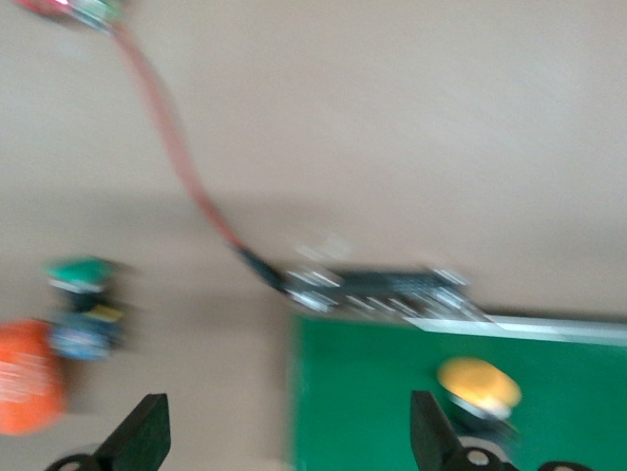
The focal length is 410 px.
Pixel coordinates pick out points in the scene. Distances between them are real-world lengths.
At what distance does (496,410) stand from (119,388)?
31.2cm

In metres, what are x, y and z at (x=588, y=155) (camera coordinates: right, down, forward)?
(0.209, -0.061, 0.308)

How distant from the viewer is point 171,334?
0.35 metres

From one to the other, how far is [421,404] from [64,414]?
0.37m

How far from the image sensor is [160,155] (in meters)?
0.32

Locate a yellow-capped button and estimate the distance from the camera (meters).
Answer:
(479,388), 0.266 meters

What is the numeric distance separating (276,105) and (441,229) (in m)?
0.16

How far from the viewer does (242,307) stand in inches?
13.48

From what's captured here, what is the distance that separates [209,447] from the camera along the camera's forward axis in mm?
369

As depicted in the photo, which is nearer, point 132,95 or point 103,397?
point 132,95

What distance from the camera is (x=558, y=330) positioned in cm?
26.7

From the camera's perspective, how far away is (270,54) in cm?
30.5

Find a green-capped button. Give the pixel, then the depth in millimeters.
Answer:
(81, 303), 324 millimeters

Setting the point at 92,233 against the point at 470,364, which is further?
the point at 92,233

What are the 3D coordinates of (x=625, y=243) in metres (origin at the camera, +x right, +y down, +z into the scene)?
(0.247, 0.006, 0.319)

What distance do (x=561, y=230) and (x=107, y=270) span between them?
0.37 meters

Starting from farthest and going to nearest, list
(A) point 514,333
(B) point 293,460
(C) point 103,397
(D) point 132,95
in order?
(C) point 103,397 → (D) point 132,95 → (B) point 293,460 → (A) point 514,333

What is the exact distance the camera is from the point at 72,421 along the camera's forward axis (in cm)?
37.2

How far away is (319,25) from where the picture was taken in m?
0.30
